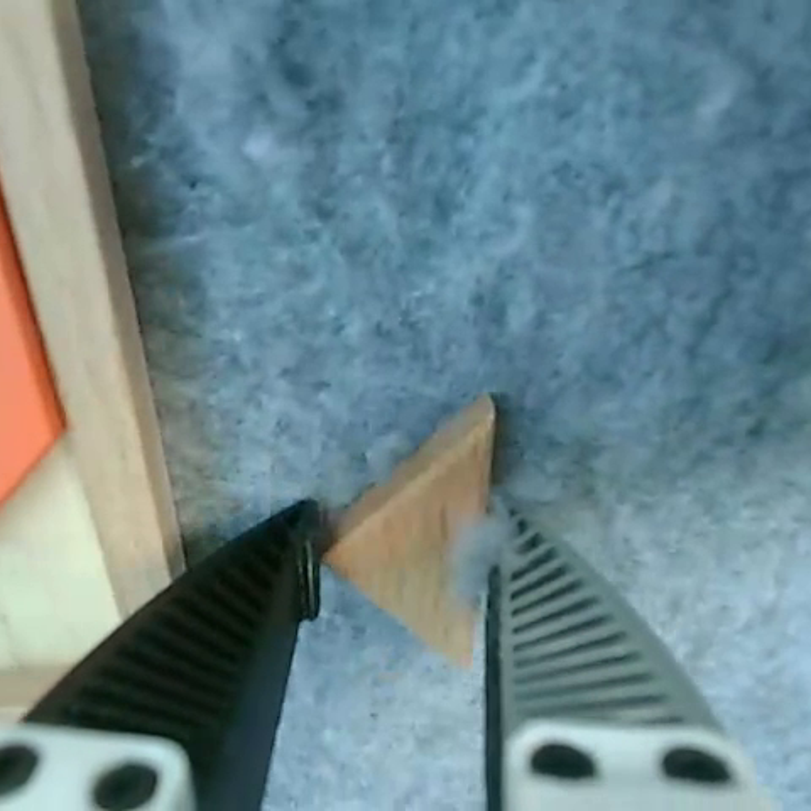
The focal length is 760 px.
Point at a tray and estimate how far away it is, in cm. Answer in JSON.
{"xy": [65, 271], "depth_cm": 8.6}
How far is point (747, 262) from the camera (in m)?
0.098
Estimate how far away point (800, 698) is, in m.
0.145
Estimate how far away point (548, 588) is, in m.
0.098
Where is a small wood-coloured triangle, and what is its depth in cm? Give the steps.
Location: (419, 522)
Edge pixels: (331, 514), (467, 528)
Size in pixels = √((467 − 331)² + (528 − 514)²) = 137 px
Physical size ≈ 2.1 cm
Depth = focal length × physical size ÷ size in pixels = 760 × 2.1 ÷ 137 = 11.6 cm
